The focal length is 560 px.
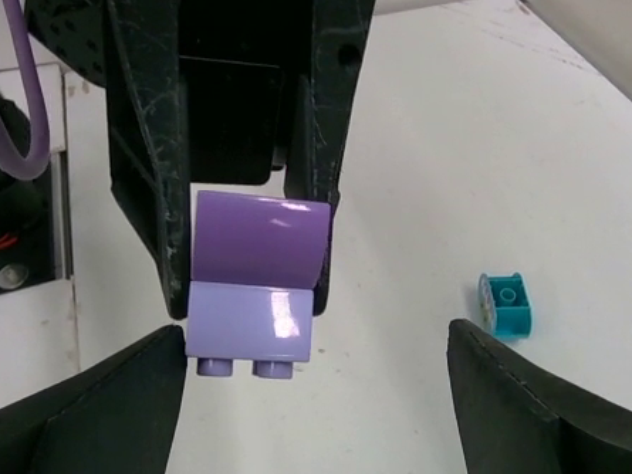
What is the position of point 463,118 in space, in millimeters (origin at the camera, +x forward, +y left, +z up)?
(702, -185, 148)

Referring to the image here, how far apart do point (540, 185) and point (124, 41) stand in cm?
54.9

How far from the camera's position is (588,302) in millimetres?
515

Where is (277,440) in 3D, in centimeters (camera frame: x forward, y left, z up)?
(44.0, 3.0, -16.2)

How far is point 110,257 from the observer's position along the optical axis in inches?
22.47

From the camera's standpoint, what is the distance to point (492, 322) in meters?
0.471

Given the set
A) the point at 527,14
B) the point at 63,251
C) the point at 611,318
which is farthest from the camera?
the point at 527,14

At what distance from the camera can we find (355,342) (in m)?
0.497

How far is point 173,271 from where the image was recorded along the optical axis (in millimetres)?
157

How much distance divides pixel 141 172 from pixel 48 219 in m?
0.484

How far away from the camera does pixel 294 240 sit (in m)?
0.139

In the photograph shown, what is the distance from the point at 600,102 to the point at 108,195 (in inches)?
24.30

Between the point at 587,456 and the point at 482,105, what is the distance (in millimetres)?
706

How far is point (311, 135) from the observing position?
176 mm

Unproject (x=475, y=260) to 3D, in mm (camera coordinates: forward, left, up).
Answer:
(553, -158, -24)

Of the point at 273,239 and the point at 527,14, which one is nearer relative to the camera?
the point at 273,239

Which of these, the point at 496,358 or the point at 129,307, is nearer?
the point at 496,358

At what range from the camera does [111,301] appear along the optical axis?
536 mm

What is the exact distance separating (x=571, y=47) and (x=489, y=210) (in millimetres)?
377

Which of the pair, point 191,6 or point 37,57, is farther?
point 37,57

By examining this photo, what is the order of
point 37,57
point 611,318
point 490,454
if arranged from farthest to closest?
point 37,57 > point 611,318 > point 490,454

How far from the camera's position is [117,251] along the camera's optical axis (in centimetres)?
57.6

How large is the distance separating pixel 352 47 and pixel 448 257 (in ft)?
1.314
